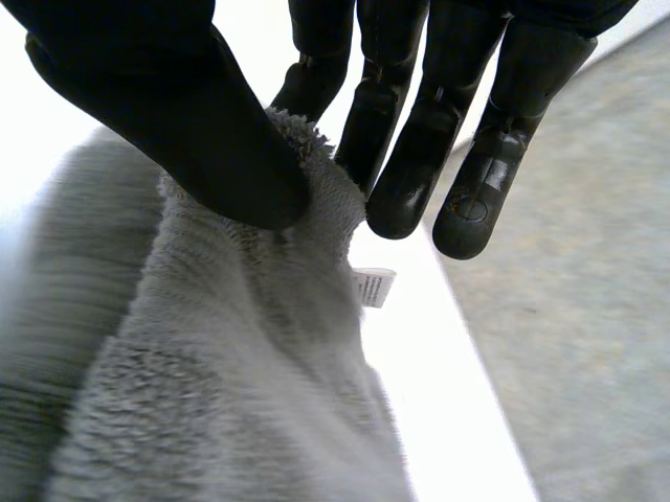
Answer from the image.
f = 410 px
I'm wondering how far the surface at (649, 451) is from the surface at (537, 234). 320 millimeters
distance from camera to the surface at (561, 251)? 627 millimeters
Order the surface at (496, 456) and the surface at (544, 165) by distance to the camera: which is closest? the surface at (496, 456)
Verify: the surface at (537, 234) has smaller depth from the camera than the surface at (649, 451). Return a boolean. false
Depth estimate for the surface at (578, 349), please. 558 millimeters
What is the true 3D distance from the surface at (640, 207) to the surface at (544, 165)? 162 millimeters
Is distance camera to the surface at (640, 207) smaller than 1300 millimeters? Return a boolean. true
